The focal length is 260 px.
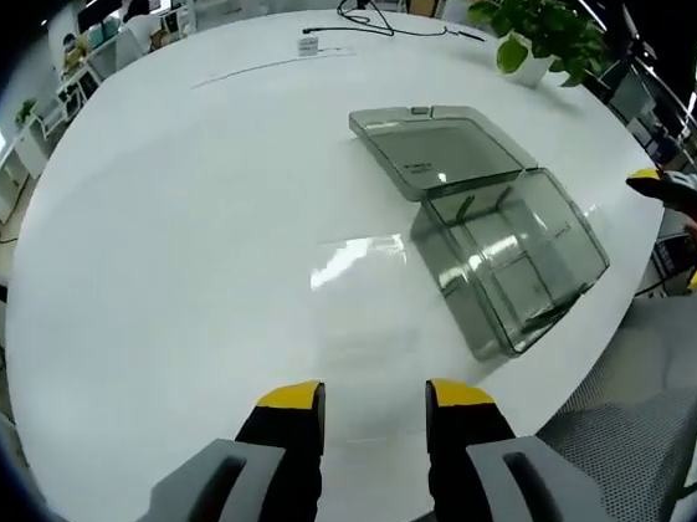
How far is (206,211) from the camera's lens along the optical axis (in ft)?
0.649

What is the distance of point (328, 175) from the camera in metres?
0.221

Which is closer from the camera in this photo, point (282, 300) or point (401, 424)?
point (401, 424)

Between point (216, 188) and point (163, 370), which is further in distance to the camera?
point (216, 188)

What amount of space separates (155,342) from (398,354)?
0.574 feet

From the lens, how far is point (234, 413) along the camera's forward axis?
0.134 metres

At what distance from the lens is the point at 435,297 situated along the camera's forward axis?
0.178m

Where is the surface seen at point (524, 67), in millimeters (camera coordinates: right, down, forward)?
(394, -461, 378)

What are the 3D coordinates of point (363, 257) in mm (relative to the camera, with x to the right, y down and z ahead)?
(11, -2, 188)

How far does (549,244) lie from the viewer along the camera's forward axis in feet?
0.682

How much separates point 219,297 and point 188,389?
7.0 cm

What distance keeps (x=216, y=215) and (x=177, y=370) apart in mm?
125

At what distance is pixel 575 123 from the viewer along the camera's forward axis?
15.88 inches

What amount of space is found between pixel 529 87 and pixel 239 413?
2.692 ft

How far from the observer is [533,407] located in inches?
5.55

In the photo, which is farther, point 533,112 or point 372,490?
point 533,112

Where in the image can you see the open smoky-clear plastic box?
(510,262)

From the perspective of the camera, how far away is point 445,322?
170 mm
